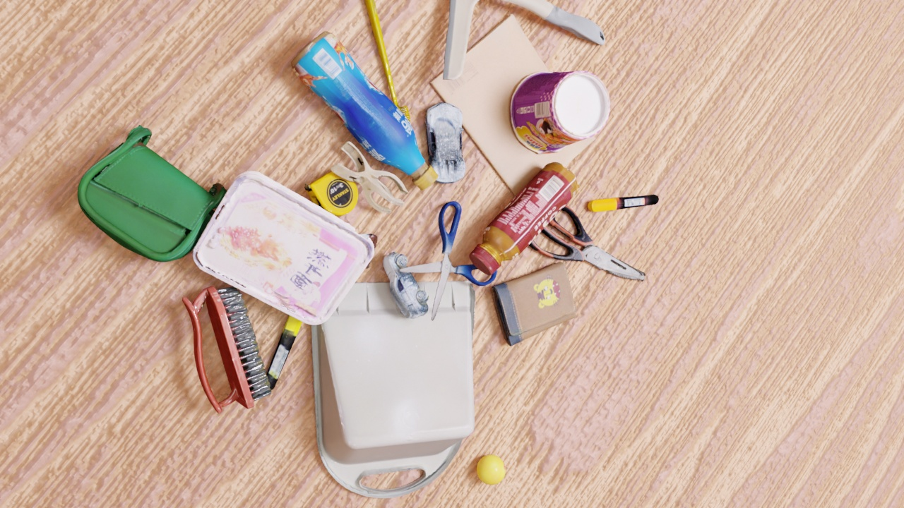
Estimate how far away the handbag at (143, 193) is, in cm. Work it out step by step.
Edges: (90, 167), (194, 245)
Physical size across the line of sight: about 14.4 cm
Size in pixels = sqrt((194 - 90)^2 + (245 - 167)^2) = 130 px
Focal length: about 650 px
Depth = focal length * physical size / size in pixels = 650 * 14.4 / 130 = 72.0 cm
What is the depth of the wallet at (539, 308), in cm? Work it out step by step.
Edges: (499, 316), (571, 290)
Physical size across the line of sight: about 10.9 cm
Size in pixels = sqrt((571 - 499)^2 + (316 - 290)^2) = 77 px
Depth = focal length * physical size / size in pixels = 650 * 10.9 / 77 = 92.0 cm
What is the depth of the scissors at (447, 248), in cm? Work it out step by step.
Edges: (442, 206), (490, 284)
Physical size across the line of sight: about 11.9 cm
Size in pixels = sqrt((490 - 442)^2 + (284 - 206)^2) = 92 px
Depth = focal length * physical size / size in pixels = 650 * 11.9 / 92 = 84.1 cm
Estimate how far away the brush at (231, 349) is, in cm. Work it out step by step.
Edges: (210, 286), (247, 407)
Physical size across the line of sight: about 14.8 cm
Size in pixels = sqrt((247 - 210)^2 + (407 - 286)^2) = 127 px
Depth = focal length * physical size / size in pixels = 650 * 14.8 / 127 = 75.7 cm
